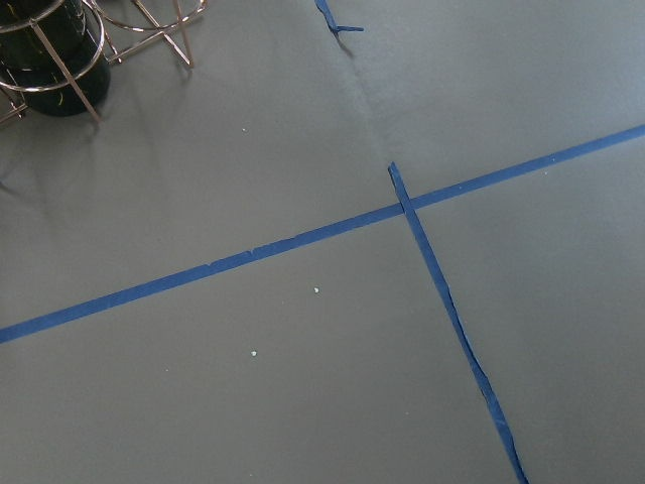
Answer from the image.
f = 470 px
**Question:** Give the depth of the spot at <190, 402> relative to the camera.
**Answer:** Estimated at 12.8 inches.

**Question:** What's the distance to the spot at <622, 101> from the camera position?
**Answer:** About 17.5 inches from the camera.

**Question:** The spot at <139, 20> is how far from the camera?
**Answer:** 15.6 inches.

**Question:** How far does the spot at <325, 64> lie from the point of view of this shot?
**Answer:** Depth: 16.2 inches.

**Question:** What's the distance to the spot at <637, 419> from the camera position?
**Answer:** That's 14.2 inches.

